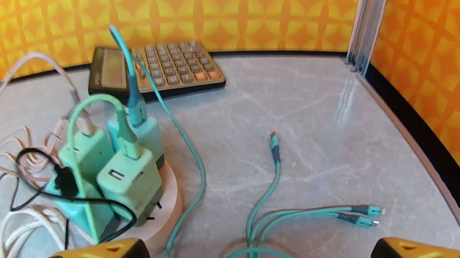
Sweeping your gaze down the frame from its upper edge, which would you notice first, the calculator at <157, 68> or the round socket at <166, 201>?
the calculator
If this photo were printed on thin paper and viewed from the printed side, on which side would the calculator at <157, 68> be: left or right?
left
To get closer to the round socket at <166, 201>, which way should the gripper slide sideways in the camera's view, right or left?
left
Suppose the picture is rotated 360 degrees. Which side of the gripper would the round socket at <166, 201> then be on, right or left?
left
